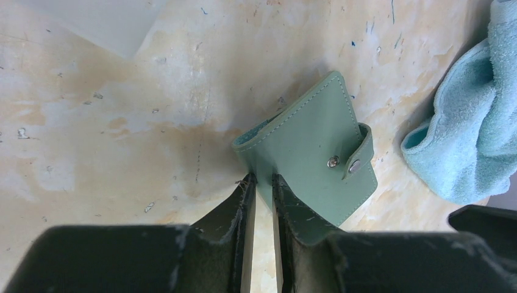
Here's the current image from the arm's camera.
right of the claw: the light blue towel at 447,161? Reply YES or NO.
YES.
What is the remaining forward travel for the fingers to reach the light blue towel at 447,161?
About 3.0 in.
